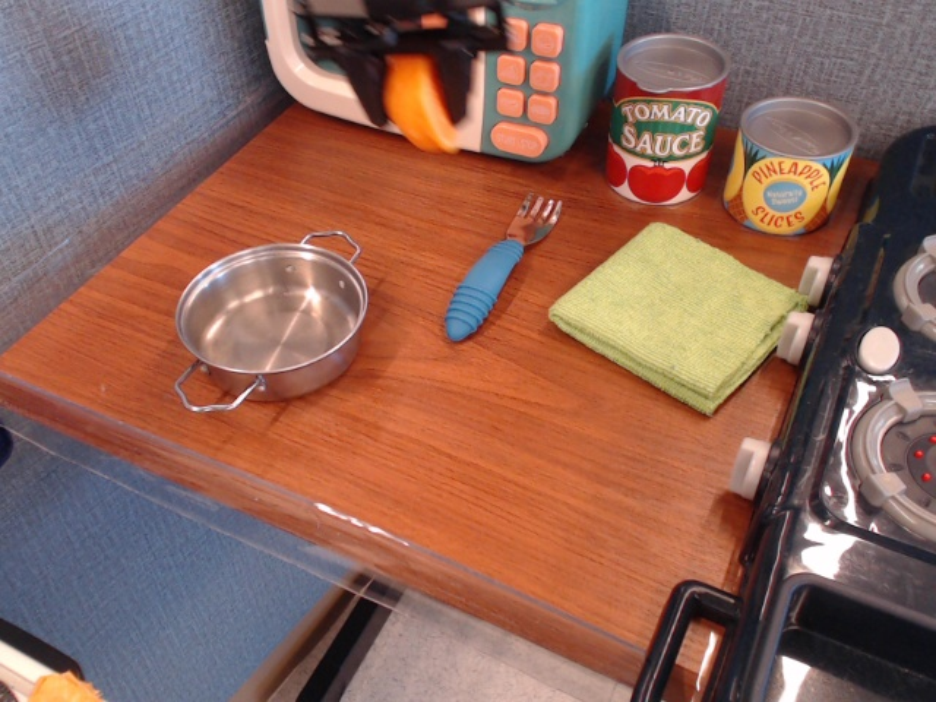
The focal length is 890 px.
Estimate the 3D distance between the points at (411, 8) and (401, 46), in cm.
2.7
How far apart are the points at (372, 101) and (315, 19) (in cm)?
4.8
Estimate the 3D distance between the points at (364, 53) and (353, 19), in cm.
1.7
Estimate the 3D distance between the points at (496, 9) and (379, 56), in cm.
6.6
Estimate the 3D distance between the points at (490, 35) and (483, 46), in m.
0.006
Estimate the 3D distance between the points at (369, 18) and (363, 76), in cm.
3.2
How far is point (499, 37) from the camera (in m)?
0.42
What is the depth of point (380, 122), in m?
0.47
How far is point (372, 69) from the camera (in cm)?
44.5
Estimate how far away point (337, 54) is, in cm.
44.5
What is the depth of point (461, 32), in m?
0.42
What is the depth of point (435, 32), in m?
0.43
